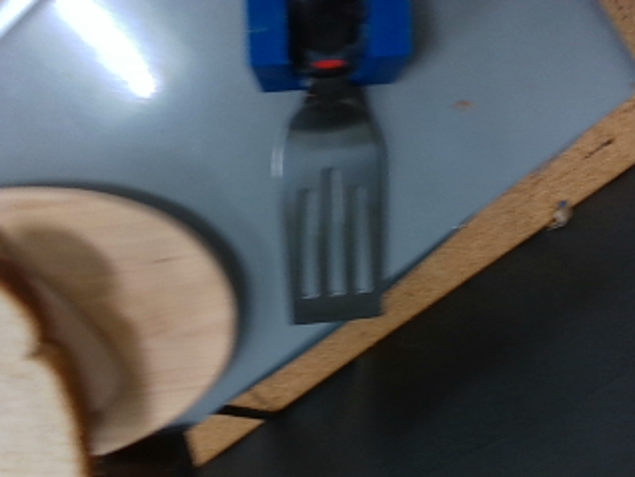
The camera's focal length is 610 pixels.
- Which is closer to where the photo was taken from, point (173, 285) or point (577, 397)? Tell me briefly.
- Point (173, 285) and point (577, 397) differ in depth, and the closer of them is point (173, 285).
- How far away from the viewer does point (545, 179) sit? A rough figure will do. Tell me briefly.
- From the lens, point (545, 179) is about 20 in away.
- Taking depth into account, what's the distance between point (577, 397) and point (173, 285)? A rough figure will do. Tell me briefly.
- The segment joining point (577, 397) and point (173, 285) has a length of 10 in.
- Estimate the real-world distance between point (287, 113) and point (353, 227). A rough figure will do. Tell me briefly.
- Taking depth into account, point (287, 113) and point (353, 227) are 2 in apart.
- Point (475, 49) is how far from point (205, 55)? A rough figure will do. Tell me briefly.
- Point (205, 55) and point (475, 49) are 4 in apart.
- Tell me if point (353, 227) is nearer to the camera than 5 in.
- No
